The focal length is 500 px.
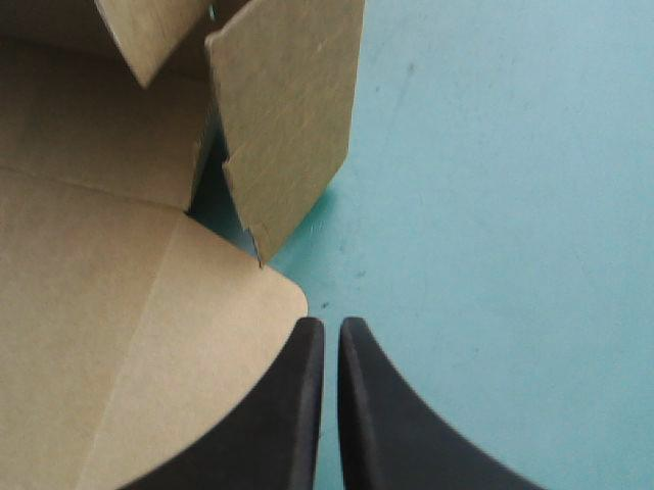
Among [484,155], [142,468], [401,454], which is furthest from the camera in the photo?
[484,155]

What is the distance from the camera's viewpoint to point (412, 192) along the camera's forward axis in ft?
1.240

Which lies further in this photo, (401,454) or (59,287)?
(59,287)

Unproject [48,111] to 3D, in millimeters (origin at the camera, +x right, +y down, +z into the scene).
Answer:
(-200, -79, 367)

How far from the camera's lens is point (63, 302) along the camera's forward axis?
0.319 m

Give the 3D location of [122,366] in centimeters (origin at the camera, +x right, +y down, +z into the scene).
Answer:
(-12.3, 8.8, 30.7)

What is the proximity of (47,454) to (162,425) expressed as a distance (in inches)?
2.47

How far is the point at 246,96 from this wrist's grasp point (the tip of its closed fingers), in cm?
10.6

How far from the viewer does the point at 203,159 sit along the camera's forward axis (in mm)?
345

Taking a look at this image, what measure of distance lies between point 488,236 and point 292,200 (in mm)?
156

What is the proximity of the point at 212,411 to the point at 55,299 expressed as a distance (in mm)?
121

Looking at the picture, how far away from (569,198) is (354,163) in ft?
0.545

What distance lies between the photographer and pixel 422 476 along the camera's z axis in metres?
0.062

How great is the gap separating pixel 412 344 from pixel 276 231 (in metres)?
0.117

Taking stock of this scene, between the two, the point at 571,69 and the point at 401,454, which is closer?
the point at 401,454

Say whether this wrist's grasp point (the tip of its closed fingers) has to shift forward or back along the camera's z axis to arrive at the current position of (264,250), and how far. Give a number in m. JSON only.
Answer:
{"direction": "forward", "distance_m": 0.191}

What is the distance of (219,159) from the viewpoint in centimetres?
37.4

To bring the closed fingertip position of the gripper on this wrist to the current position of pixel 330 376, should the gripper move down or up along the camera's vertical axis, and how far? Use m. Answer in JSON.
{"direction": "down", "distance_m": 0.066}

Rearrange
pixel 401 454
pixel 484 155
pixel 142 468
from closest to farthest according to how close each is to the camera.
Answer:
pixel 401 454, pixel 142 468, pixel 484 155

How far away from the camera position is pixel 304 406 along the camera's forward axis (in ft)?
0.265

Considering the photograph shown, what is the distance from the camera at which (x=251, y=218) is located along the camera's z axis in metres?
0.261

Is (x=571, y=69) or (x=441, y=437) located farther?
(x=571, y=69)

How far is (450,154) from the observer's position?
0.394 meters

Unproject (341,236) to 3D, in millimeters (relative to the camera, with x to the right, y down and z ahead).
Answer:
(11, 11, 359)

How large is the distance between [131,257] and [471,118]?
0.913 feet

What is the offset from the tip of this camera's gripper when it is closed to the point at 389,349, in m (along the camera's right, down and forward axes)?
(0.040, 0.051, 0.207)

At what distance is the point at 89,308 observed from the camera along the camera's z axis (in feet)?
1.048
